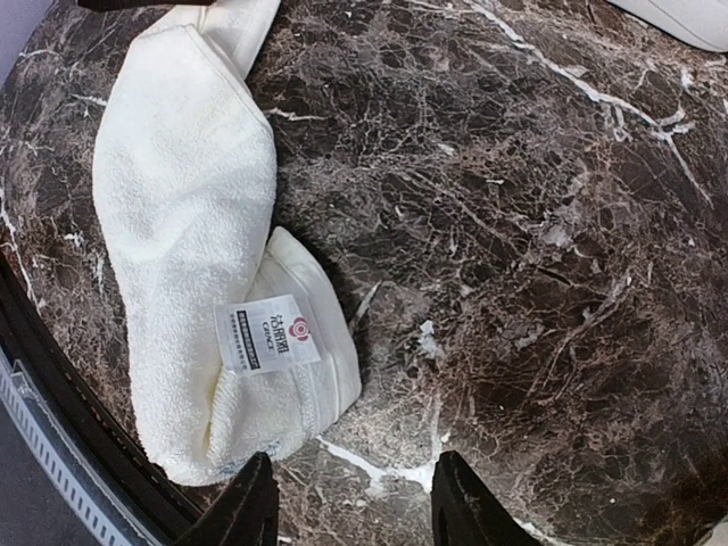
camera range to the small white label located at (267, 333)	155 mm
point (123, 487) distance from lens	224 mm
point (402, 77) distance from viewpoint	195 mm
